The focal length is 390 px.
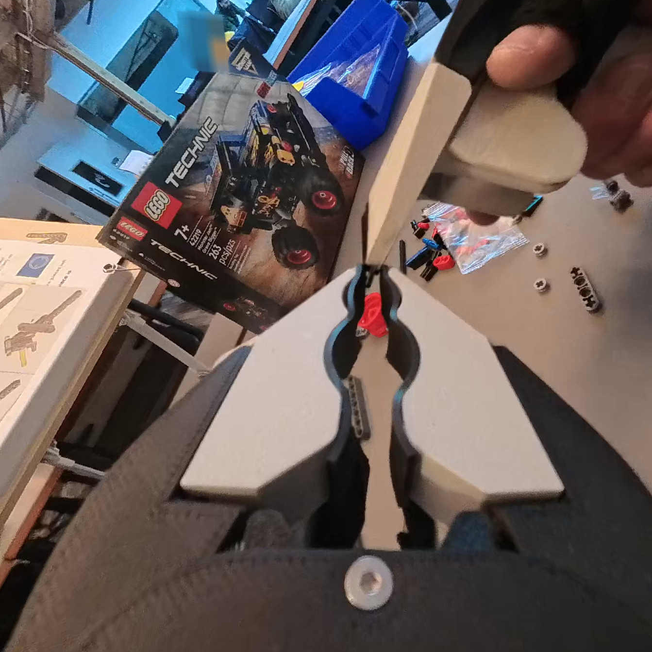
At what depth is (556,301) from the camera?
0.20 meters

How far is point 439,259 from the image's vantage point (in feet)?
0.95

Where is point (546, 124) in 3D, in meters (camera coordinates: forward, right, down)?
(0.116, 0.072, -0.066)

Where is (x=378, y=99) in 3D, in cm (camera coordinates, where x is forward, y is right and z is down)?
(48.1, 6.9, -29.0)

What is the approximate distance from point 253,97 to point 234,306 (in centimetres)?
22.2

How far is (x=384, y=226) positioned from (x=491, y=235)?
0.542ft

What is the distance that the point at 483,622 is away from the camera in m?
0.04

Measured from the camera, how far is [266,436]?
75 mm

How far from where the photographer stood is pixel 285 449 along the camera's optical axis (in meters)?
0.07

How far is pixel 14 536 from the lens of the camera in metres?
1.47

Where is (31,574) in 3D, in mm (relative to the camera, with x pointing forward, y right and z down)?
(1664, -1090, 926)

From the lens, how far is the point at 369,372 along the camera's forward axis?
0.31 metres

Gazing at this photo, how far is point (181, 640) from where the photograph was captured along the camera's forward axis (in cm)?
4.8

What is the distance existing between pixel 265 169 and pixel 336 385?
366 mm

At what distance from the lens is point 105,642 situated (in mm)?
49

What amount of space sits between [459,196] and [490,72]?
5.0 centimetres

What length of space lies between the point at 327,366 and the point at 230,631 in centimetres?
5.1

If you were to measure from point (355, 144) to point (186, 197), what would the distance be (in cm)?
28.3
